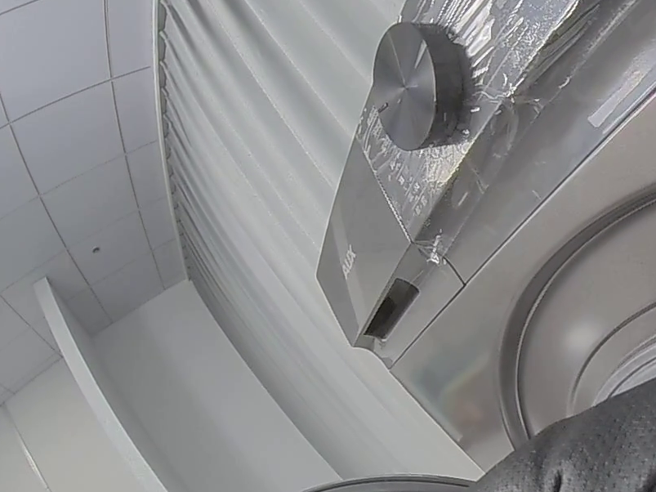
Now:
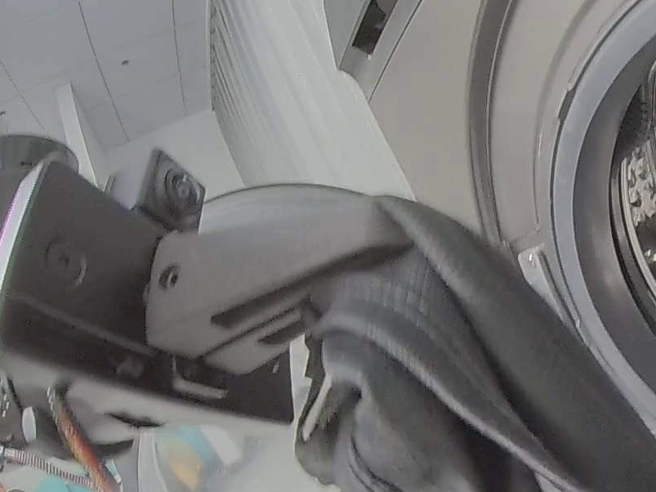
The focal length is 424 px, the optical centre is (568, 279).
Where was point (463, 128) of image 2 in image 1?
[499, 412]
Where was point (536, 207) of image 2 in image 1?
hidden
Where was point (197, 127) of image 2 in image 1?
[178, 299]
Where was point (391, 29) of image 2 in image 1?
[405, 330]
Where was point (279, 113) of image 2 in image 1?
[261, 285]
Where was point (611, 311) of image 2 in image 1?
out of view
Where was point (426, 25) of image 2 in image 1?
[443, 338]
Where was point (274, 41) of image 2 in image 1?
[242, 219]
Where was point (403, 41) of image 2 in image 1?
[421, 342]
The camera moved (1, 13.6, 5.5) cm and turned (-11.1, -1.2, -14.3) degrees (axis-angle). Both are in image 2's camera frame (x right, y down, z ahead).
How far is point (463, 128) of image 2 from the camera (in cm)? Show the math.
Match in image 1: (499, 412)
Lens distortion: too large to triangulate
Depth ≈ 29.4 cm
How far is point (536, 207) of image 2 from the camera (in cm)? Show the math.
Match in image 1: hidden, so can't triangulate
Depth ≈ 30.0 cm
